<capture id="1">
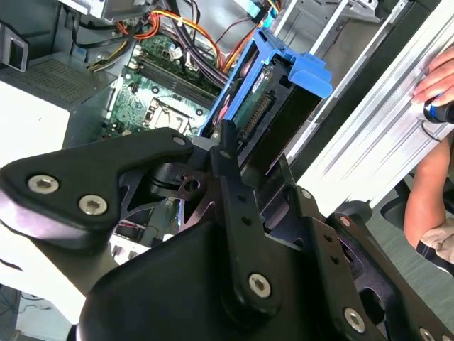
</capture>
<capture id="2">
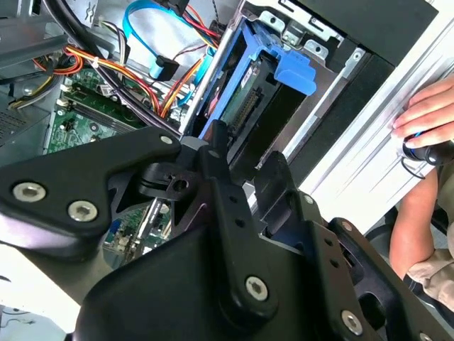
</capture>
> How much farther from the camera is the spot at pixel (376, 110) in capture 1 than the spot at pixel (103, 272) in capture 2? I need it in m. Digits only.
0.391
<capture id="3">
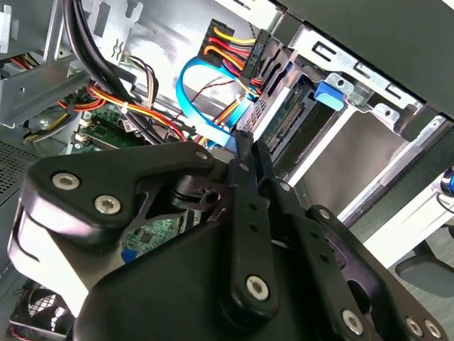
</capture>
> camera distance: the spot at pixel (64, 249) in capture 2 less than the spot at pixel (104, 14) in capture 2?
Yep.
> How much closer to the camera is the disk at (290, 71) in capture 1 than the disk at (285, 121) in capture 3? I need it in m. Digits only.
0.055
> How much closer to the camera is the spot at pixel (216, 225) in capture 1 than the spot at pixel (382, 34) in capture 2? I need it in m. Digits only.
0.082
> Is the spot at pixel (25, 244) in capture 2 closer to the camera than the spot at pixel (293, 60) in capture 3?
Yep.
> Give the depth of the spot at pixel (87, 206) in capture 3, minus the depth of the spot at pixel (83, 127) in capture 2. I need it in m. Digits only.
-0.305
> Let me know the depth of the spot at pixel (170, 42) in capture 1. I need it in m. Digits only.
0.391
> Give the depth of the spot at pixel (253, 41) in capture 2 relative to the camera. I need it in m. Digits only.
0.158
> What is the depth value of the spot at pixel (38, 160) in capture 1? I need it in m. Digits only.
0.072
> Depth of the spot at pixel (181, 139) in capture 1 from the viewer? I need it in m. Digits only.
0.115
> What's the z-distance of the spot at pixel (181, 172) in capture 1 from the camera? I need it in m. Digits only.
0.113
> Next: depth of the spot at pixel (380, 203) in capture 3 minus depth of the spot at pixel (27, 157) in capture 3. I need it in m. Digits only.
-0.124
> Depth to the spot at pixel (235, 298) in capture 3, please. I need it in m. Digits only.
0.060
